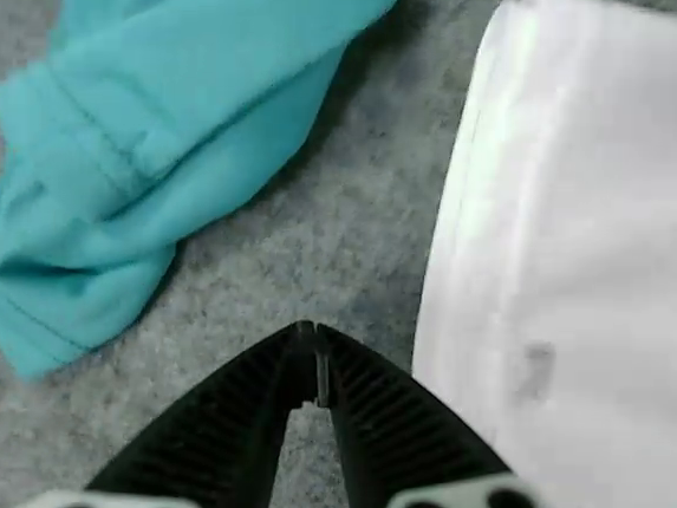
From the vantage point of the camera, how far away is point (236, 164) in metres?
0.129

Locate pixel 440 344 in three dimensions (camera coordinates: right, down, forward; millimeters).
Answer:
(27, 24, 145)

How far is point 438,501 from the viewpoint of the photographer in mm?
75

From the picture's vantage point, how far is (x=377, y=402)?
0.099m

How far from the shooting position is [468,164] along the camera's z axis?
0.142 meters

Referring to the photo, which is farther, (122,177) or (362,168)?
(362,168)

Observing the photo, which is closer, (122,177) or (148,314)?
(122,177)

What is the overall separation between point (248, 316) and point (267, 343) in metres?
0.036

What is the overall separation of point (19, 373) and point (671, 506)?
178 mm

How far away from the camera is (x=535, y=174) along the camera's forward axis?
140mm

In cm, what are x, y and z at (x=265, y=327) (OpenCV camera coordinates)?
(-2.1, 2.1, 15.3)

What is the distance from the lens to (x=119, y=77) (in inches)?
4.68

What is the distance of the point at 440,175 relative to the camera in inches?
5.85

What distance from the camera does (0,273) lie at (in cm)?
13.0

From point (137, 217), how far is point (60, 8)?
0.071 m

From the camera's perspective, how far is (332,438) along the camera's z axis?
15.2cm

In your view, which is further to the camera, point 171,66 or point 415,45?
point 415,45

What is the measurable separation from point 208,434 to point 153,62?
0.079 metres

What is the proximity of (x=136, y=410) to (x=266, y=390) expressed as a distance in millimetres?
72

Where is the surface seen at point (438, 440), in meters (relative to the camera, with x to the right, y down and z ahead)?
(0.017, 0.031, 0.089)

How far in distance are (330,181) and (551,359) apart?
76 millimetres
